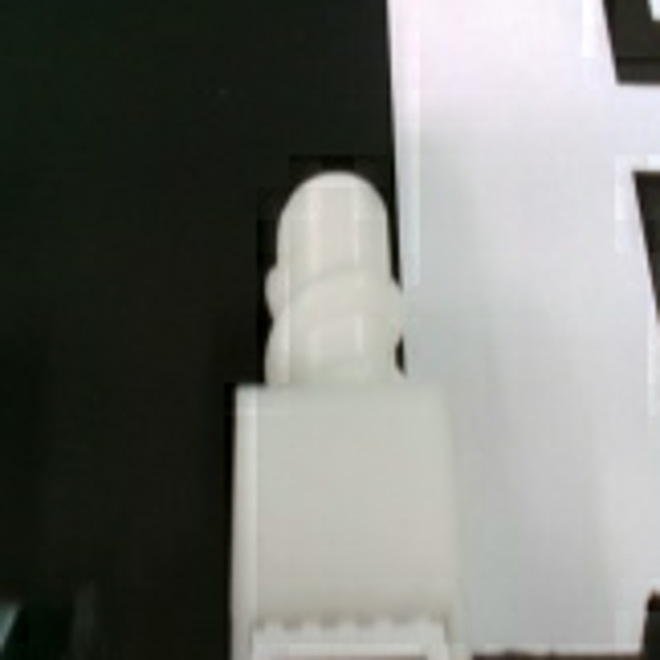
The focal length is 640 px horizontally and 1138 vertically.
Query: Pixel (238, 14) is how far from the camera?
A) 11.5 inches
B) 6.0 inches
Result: B) 6.0 inches
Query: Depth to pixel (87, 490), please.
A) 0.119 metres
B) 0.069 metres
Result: A) 0.119 metres
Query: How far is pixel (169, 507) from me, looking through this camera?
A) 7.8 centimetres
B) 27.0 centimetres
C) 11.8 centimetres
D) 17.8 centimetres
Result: C) 11.8 centimetres
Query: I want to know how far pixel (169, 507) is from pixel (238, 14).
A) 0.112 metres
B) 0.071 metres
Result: B) 0.071 metres
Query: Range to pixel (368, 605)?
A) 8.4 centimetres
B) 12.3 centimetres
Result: A) 8.4 centimetres
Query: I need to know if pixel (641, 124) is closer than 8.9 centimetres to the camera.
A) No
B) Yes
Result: A) No
